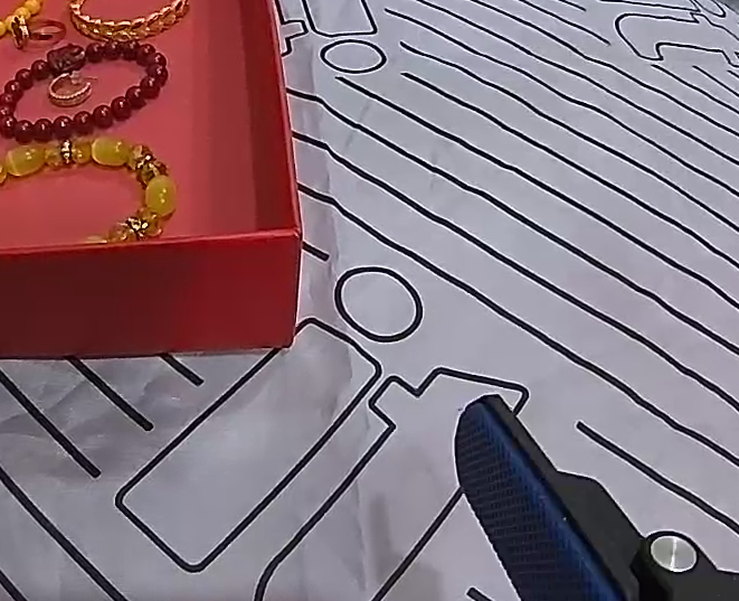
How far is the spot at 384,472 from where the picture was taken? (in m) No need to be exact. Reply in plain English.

The z-distance from the camera to the spot at 384,472 is 0.18 m.

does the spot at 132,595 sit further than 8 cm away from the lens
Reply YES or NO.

YES

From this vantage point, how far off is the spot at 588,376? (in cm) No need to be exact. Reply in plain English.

Seen from the camera, the spot at 588,376 lies at a depth of 20 cm.

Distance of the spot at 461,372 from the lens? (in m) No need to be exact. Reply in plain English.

The camera is separated from the spot at 461,372 by 0.19 m.

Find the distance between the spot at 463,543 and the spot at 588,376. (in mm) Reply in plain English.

Taking depth into account, the spot at 463,543 and the spot at 588,376 are 63 mm apart.

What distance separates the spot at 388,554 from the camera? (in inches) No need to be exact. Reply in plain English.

The spot at 388,554 sits 6 in from the camera.

